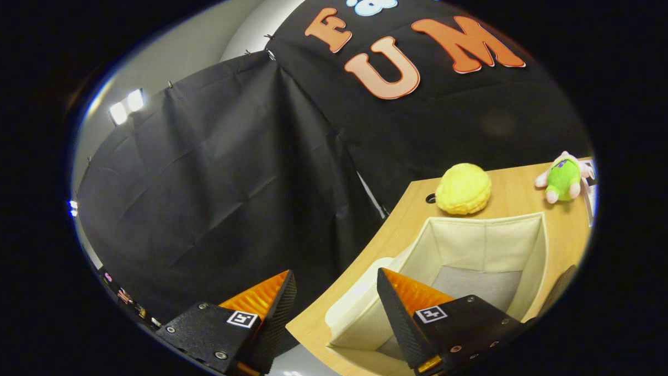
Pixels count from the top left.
closer one? pixel (302,84) / pixel (350,289)
Tell me briefly. It's pixel (350,289).
distance camera the wooden table at (406,222)
A rough figure will do. Tell me briefly. 551mm, roughly.
Compute the depth of the yellow plush ball at (464,188) in camera coordinates. A rough figure will do. Tell me briefly. The camera is 361mm from the yellow plush ball at (464,188).
Estimate how far from the lens pixel (248,131) is. A rough figure will do. Tell me briefly. 741mm.
How far is the wooden table at (406,222) to the yellow plush ball at (464,188)? A rough figure will do. Tell me briefly. Straight line: 245mm.
distance from camera to pixel (340,284)? A rough figure will do. Tell me briefly. The depth is 501mm.
distance camera pixel (368,259)
A rough figure will do. Tell me briefly. Somewhere near 522mm.
Distance of pixel (307,142) from the lens? A rough figure will do. Tell me briefly. I'd say 840mm.
